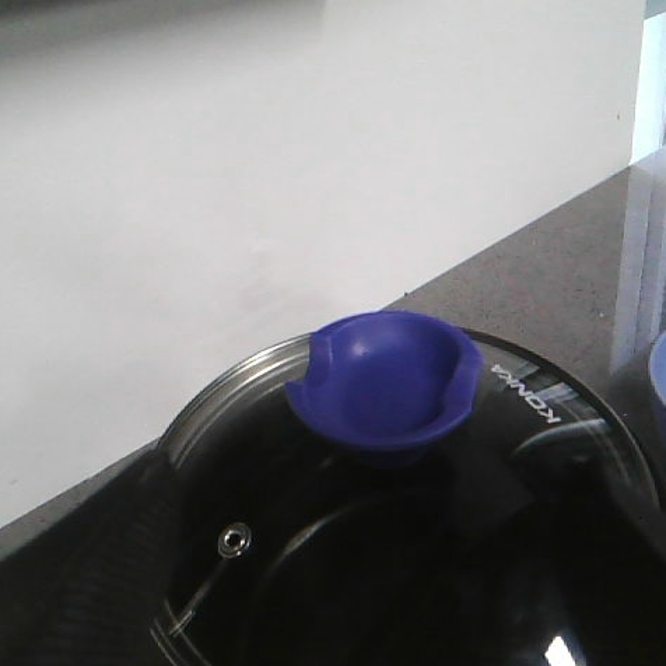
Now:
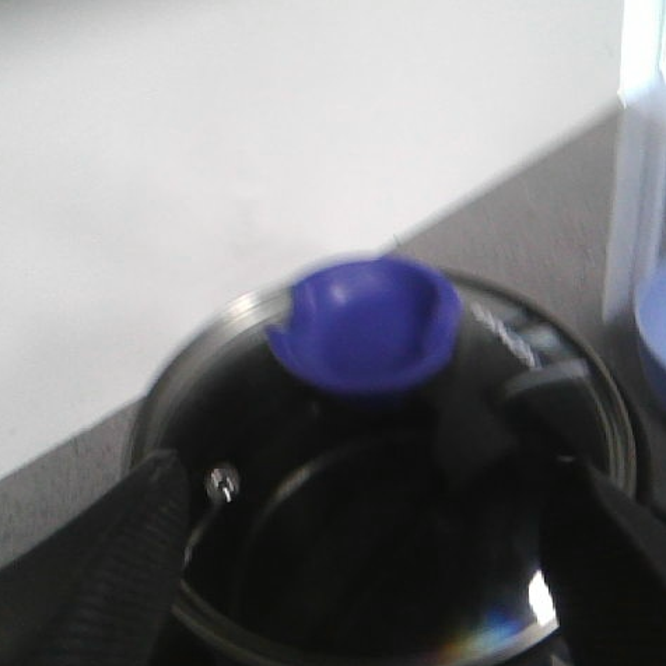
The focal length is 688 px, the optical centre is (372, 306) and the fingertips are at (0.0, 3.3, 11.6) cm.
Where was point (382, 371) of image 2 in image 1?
[403, 426]
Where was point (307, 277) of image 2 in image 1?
[320, 330]
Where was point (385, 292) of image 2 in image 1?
[405, 347]
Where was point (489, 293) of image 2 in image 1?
[504, 349]
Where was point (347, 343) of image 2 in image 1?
[367, 398]
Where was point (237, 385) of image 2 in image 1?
[250, 439]
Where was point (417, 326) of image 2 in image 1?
[439, 382]
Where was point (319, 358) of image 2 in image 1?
[339, 413]
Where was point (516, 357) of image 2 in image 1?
[536, 414]
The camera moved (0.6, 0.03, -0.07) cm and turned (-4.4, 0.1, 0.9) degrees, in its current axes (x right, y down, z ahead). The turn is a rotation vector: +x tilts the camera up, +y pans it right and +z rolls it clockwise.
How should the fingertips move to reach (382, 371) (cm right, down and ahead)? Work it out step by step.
In image 1: (403, 426)
Lens distortion: small
Corrected for the turn = (403, 426) rotated by (4.4, -0.1, -0.9) degrees = (403, 372)
Disparity in x = 403 - 382 = 21 px
Pixels from centre = 403 - 372 = 31 px
Depth = (focal length · move right - pixels from centre · move ahead) / disparity = (688 · 0.6 - 31 · (-0.07)) / 21 = (412.8 - (-2.17)) / 21 = 414.97 / 21 = 19.8 cm
Right of the camera = (x - centre x) · depth / focal length = (382 - 372) · 19.8 / 688 = 0.3 cm
Down from the camera = (y - centre y) · depth / focal length = (371 - 306) · 19.8 / 688 = 1.9 cm
From the fingertips = (right, down, depth) - fingertips = (0.3, 1.9, 19.8) - (0.0, 3.3, 11.6) = (0.3, -1.4, 8.2) cm
Is that point where the fingertips would close? no
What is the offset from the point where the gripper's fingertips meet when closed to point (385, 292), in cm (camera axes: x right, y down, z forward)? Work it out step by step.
In image 1: (405, 347)
Lens distortion: small
Corrected for the turn = (405, 347) rotated by (4.4, -0.1, -0.9) degrees = (404, 294)
Disparity in x = 404 - 385 = 19 px
Pixels from centre = 404 - 372 = 32 px
Depth = (focal length · move right - pixels from centre · move ahead) / disparity = (688 · 0.6 - 32 · (-0.07)) / 19 = (412.8 - (-2.24)) / 19 = 415.04 / 19 = 21.8 cm
Right of the camera = (x - centre x) · depth / focal length = (385 - 372) · 21.8 / 688 = 0.4 cm
Down from the camera = (y - centre y) · depth / focal length = (292 - 306) · 21.8 / 688 = -0.4 cm
From the fingertips = (right, down, depth) - fingertips = (0.4, -0.4, 21.8) - (0.0, 3.3, 11.6) = (0.4, -3.7, 10.2) cm
Is that point where the fingertips would close? no
